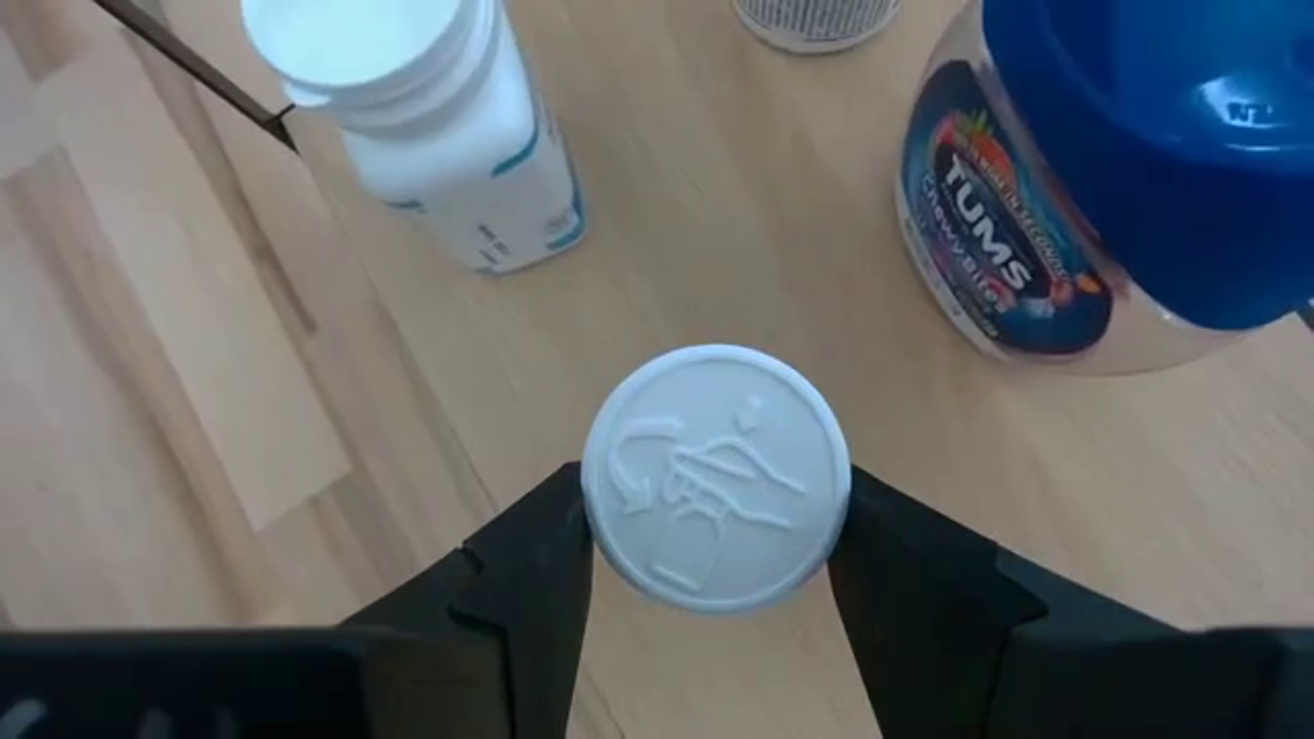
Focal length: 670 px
- Which of these two is further from the camera: the blue-capped bottle located at (1109, 185), the white bottle located at (436, 126)?
A) the white bottle
B) the blue-capped bottle
- A
- Please work out how wide the small white-capped bottle located at (713, 506) is.
A) 7.6cm
B) 3.8cm
- B
- Find the distance between the small white-capped bottle located at (713, 506) and the camera.
A) 9.3cm
B) 25.6cm
C) 13.0cm
D) 18.3cm
- A
